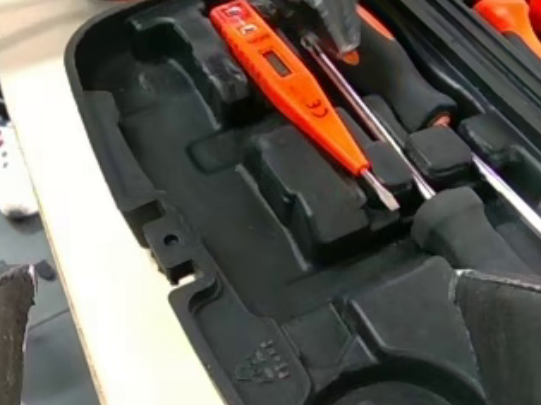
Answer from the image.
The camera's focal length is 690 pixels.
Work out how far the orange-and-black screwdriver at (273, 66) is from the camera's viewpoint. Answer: 253 millimeters
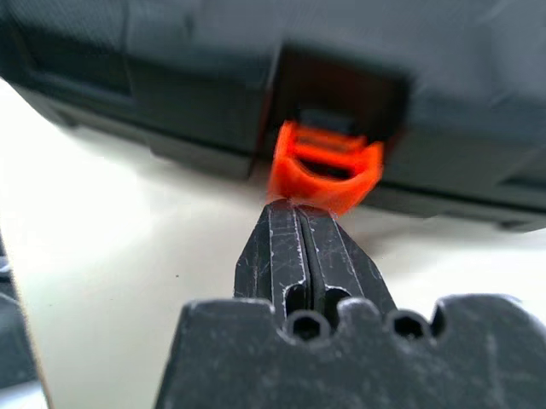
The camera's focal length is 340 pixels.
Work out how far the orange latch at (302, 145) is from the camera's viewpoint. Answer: 84 millimeters
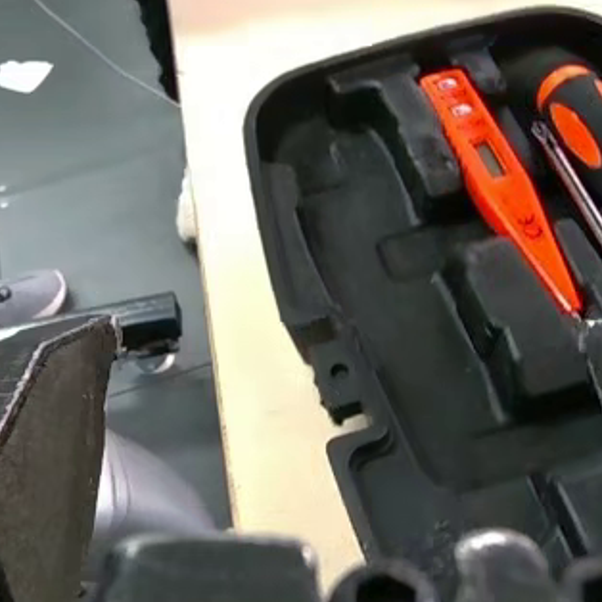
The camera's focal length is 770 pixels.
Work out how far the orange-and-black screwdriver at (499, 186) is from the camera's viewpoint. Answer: 234 millimeters
